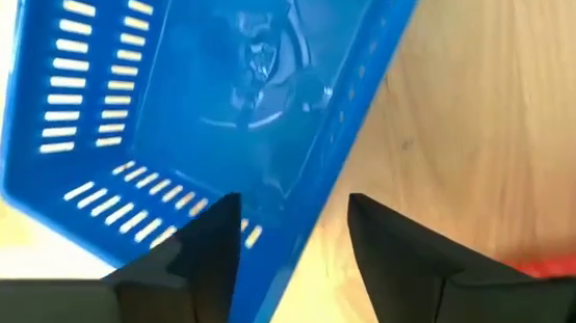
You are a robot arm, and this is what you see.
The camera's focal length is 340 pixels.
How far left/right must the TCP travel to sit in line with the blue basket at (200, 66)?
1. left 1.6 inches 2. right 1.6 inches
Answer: 1
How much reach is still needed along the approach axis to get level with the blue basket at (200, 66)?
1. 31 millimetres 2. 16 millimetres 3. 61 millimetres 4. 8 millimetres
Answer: 3
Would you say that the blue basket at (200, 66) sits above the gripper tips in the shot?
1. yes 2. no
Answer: 1
